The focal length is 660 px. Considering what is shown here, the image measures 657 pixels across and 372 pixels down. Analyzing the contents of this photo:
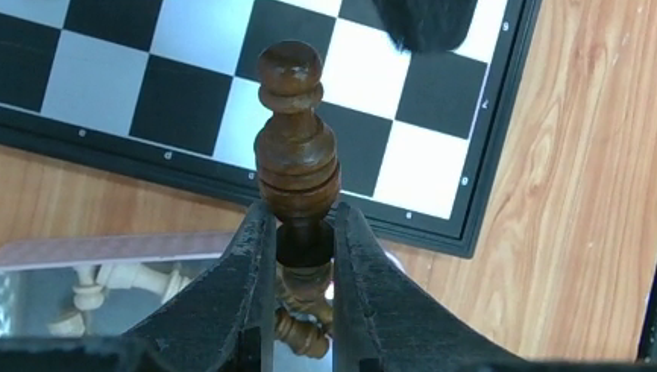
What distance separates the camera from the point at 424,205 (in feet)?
0.958

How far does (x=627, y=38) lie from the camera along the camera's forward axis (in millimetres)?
322

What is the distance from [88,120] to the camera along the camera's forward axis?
10.37 inches

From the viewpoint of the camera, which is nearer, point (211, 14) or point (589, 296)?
point (211, 14)

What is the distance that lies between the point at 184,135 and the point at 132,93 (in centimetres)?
2.7

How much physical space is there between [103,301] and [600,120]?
0.249 metres

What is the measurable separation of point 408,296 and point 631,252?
28.0 centimetres

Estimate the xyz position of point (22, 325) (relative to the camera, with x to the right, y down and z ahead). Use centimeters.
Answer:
(-13.3, 6.0, 28.5)

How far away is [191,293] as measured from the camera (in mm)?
94

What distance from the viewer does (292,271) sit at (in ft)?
0.443

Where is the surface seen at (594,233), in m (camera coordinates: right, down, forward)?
(0.132, 0.023, 0.330)

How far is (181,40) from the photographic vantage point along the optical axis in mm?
265

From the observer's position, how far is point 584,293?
1.093 ft

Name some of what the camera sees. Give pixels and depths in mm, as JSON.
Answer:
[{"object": "board", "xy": [97, 82], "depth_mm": 262}]

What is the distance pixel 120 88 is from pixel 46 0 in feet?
0.148

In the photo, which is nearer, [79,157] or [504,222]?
[79,157]

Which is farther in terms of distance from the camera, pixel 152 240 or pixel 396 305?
pixel 152 240

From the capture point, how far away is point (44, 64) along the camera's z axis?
0.258m
